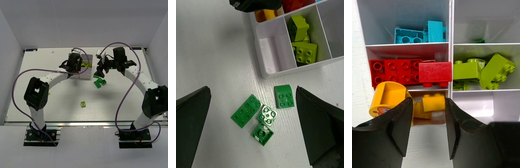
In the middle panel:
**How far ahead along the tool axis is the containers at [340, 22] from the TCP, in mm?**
159 millimeters

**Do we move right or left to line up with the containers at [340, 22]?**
right

